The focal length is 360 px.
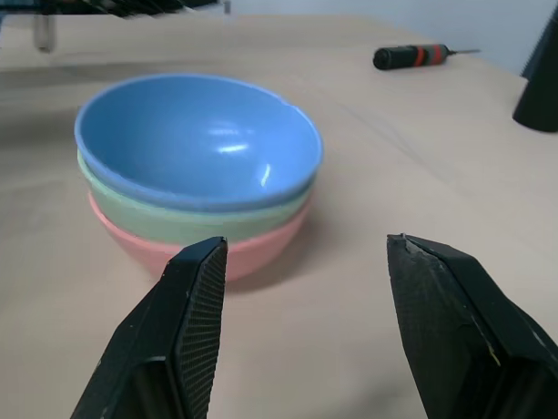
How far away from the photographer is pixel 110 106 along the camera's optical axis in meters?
0.214

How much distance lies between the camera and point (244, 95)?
251mm

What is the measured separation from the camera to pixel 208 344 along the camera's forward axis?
76 millimetres

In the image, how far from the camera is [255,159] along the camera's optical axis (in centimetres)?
26.2

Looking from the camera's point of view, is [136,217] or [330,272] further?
[330,272]

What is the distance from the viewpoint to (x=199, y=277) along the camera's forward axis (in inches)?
2.89

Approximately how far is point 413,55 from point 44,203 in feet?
1.798

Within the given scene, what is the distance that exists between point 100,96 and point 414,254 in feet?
0.648

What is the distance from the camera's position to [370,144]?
0.386 meters

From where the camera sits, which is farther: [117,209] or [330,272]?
[330,272]

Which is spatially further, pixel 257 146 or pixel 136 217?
pixel 257 146

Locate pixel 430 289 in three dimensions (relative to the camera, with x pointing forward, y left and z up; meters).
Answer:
(0.074, -0.031, -0.016)

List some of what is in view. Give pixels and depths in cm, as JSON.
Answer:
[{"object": "green bowl", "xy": [172, 217], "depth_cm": 15.9}, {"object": "pink bowl", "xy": [263, 245], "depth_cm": 18.5}]

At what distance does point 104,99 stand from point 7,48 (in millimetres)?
432

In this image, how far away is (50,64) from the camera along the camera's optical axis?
0.469 meters

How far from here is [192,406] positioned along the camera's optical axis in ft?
0.212

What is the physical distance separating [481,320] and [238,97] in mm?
224

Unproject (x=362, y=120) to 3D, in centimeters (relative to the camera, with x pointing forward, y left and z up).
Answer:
(43.0, -10.0, 10.6)
